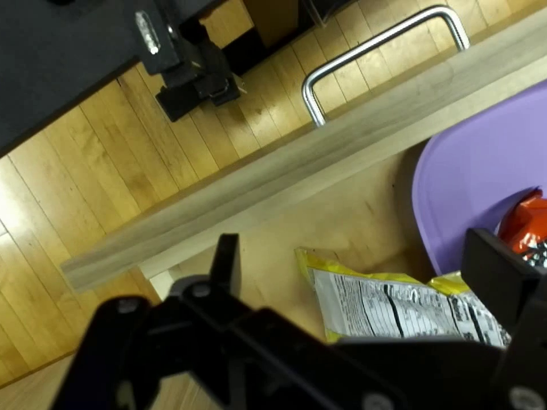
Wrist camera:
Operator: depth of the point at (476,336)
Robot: It's about 10 in away.
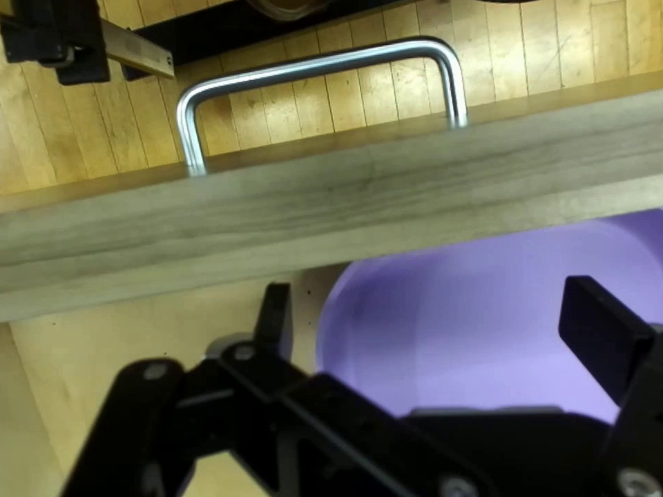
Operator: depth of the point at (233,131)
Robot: It's about 39 in away.
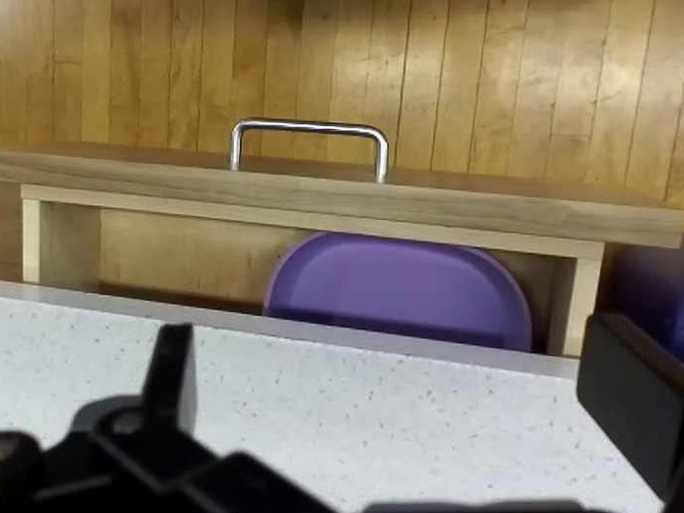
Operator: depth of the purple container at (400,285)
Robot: It's about 21 in away.
